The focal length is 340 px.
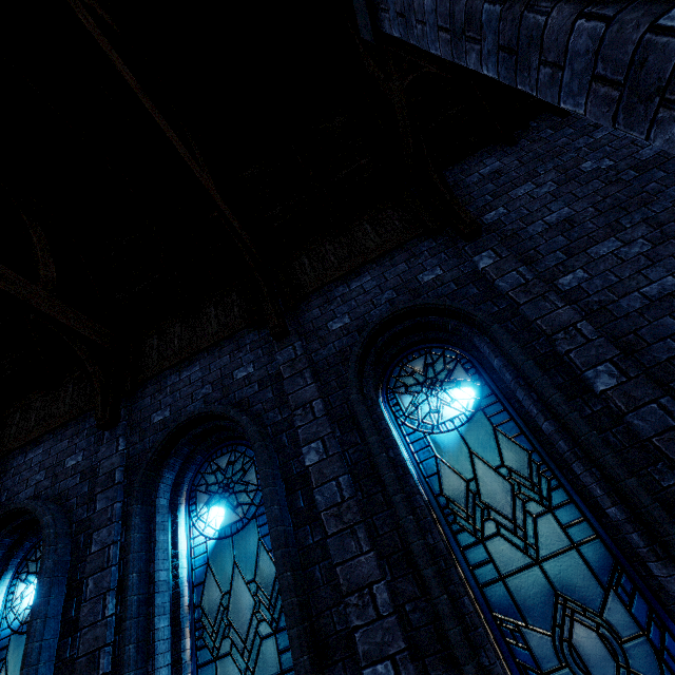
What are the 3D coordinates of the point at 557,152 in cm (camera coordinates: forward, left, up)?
(509, -332, 279)

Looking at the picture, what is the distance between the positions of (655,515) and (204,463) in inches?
191

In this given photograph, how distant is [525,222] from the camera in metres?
4.61

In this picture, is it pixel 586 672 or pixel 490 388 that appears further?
pixel 490 388

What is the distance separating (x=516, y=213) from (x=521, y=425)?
295 centimetres

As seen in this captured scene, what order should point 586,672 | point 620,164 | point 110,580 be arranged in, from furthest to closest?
1. point 620,164
2. point 110,580
3. point 586,672

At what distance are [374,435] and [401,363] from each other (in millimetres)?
1331

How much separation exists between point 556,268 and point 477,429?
2184 mm

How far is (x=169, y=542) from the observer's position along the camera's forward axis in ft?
13.8

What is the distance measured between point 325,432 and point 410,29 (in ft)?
13.5

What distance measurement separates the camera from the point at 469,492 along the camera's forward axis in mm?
3525

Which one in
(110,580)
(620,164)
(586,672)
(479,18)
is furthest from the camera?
(620,164)

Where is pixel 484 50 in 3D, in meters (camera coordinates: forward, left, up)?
(2.37, -1.03, 2.02)

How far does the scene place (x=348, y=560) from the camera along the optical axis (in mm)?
3170

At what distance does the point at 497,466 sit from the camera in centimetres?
356

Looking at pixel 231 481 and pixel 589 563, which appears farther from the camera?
pixel 231 481

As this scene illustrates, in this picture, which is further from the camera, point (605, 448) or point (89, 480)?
point (89, 480)

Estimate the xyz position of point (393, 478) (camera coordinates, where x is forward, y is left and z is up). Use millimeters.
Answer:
(3244, -542, -1353)

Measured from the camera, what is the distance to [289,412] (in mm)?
4301

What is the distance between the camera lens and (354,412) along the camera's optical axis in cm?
382

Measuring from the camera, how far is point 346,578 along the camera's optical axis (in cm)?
310

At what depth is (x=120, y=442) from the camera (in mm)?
4930

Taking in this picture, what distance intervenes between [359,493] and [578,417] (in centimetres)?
217
